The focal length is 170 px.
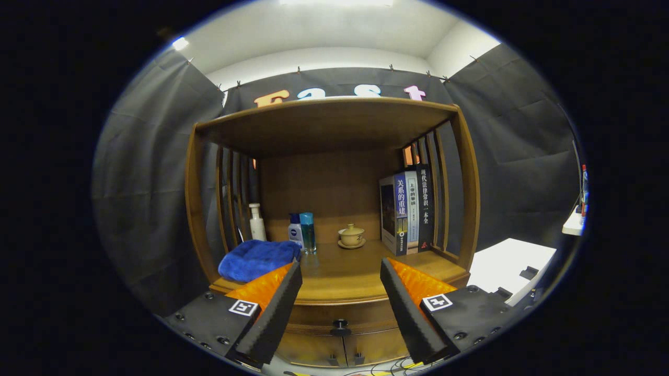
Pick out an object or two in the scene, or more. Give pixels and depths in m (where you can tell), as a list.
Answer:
- white pump bottle (256, 223): 0.491 m
- folded blue towel (256, 259): 0.331 m
- small dark knob (340, 330)
- countertop (342, 274): 0.358 m
- white table (509, 267)
- saucer (349, 247): 0.519 m

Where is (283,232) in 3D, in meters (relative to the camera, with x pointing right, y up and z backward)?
(-0.211, -0.165, -0.615)

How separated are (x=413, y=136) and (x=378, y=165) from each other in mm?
205

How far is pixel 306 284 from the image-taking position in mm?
314

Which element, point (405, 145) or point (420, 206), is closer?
point (420, 206)

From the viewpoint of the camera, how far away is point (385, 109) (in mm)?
289

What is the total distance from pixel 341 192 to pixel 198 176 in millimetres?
466

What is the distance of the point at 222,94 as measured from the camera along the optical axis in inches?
35.49

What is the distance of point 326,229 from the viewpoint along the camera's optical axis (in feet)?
2.028

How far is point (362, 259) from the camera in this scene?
437 mm

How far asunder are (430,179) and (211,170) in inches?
48.08

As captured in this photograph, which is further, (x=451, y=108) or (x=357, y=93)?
(x=357, y=93)

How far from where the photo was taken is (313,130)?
389 millimetres

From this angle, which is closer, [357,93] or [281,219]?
[281,219]

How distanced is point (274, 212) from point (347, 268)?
372 millimetres

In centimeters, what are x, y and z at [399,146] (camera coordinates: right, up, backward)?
(22.1, 20.3, -57.4)

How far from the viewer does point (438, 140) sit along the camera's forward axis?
0.360 m

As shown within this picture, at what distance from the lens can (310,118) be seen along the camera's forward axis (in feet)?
1.042
